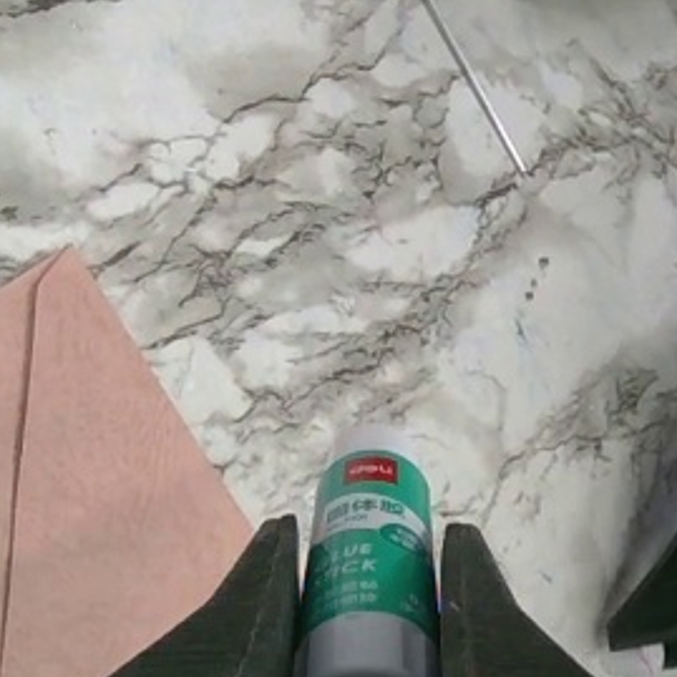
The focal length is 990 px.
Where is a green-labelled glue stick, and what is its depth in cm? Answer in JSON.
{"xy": [368, 625], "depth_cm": 10.4}
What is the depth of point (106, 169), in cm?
27.9
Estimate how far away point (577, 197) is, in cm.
45.4
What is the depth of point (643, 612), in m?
0.421
